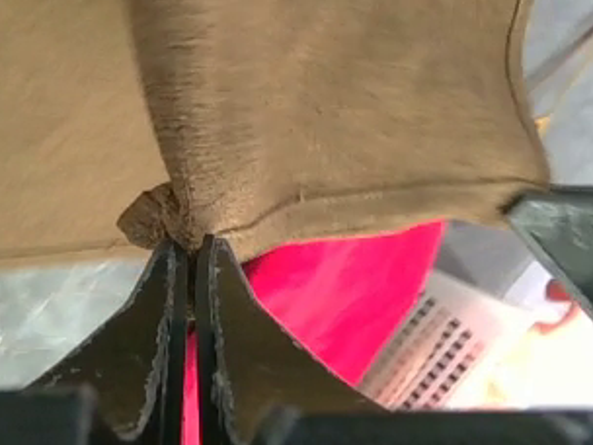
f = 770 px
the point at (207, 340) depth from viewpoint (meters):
0.097
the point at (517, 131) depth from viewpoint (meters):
0.304
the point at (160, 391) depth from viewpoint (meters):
0.079
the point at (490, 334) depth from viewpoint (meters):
0.615
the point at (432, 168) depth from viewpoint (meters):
0.270
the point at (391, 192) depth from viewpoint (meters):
0.252
